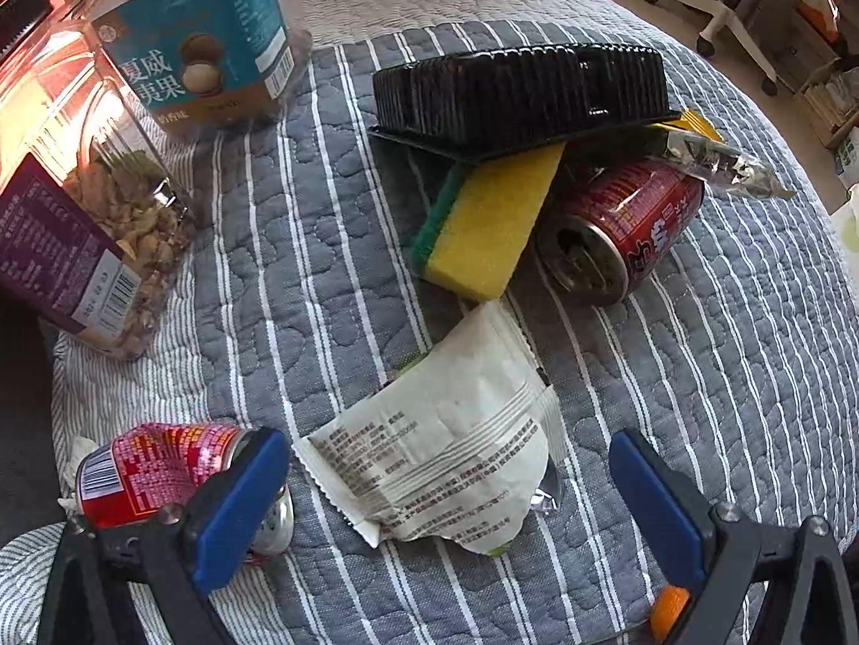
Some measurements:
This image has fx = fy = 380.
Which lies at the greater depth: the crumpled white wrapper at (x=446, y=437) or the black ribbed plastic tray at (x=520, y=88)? My answer is the crumpled white wrapper.
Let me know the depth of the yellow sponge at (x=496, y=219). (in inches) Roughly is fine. Approximately 5 in.
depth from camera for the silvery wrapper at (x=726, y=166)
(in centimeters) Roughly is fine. The depth is 13 cm.
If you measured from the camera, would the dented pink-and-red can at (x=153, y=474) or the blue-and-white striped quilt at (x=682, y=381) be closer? The nearer one is the dented pink-and-red can.
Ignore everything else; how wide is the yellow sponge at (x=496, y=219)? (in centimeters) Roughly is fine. 3 cm, roughly.
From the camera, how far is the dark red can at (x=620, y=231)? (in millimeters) Close to 137 mm.
